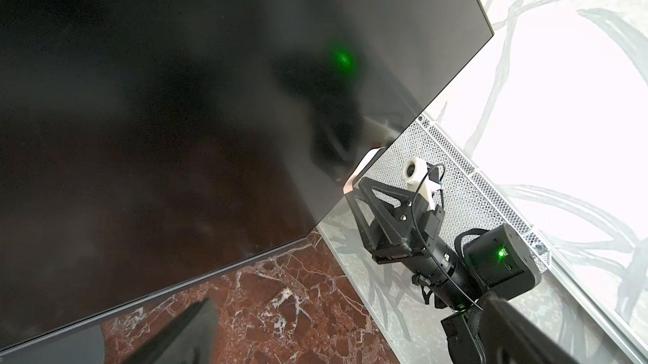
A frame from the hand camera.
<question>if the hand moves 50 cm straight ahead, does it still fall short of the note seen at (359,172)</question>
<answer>No</answer>
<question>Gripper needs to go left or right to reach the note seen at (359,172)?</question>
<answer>right</answer>
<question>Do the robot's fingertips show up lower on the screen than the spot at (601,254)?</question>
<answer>Yes</answer>
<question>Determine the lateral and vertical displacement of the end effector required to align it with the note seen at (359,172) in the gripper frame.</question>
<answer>1.5 cm to the right / 8.6 cm down</answer>
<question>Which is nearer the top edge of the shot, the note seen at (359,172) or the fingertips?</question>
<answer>The note seen at (359,172)</answer>
